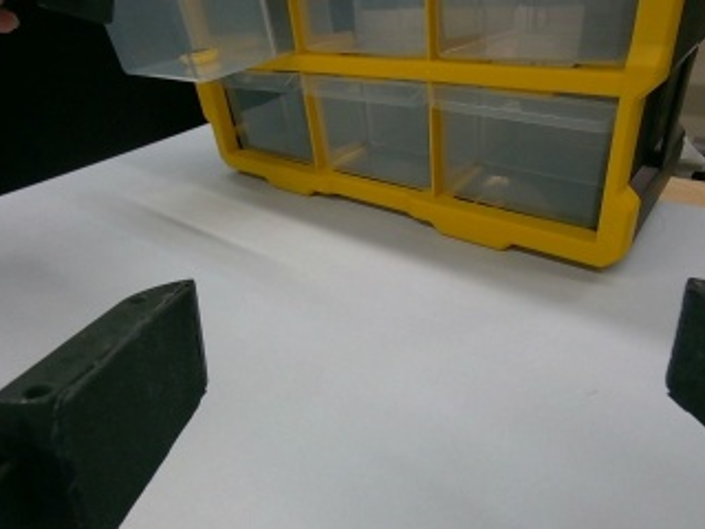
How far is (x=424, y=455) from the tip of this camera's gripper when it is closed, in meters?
0.119

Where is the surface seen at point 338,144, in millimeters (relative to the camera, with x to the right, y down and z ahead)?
(-11, -101, 405)

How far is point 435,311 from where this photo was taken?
280 millimetres

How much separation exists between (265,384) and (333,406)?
42mm

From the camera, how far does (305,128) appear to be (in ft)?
1.382

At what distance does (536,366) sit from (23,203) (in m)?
0.536

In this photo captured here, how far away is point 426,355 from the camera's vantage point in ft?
0.826

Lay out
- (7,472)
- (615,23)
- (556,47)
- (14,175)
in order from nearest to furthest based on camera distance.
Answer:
1. (7,472)
2. (615,23)
3. (556,47)
4. (14,175)

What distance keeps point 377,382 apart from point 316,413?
3.4 centimetres

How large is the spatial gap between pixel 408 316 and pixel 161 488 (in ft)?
0.491

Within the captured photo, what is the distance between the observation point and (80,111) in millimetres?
1169

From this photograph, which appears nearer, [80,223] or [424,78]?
[424,78]

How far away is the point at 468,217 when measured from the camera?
329mm

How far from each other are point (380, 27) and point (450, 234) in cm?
15.0

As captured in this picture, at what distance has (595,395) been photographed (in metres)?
0.212

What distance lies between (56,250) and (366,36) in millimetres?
309

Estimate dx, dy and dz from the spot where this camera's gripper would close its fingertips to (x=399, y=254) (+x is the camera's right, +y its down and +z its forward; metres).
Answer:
(0.016, -0.013, 0.226)

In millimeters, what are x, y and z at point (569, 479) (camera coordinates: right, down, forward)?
(86, 85, 181)

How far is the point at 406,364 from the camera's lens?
9.80 inches

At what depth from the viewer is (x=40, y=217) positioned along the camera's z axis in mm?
486

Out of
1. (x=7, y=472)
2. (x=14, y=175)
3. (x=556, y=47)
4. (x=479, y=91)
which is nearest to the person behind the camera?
(x=7, y=472)

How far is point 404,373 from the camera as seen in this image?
24.3 cm

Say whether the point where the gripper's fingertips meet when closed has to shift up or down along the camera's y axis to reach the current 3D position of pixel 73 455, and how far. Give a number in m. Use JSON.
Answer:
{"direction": "down", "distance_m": 0.017}

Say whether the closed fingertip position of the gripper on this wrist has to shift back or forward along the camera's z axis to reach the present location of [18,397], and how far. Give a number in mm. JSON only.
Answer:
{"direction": "back", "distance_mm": 52}

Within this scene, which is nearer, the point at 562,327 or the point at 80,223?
the point at 562,327

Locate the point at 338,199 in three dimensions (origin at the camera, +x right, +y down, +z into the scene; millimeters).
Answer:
(-11, -57, 426)
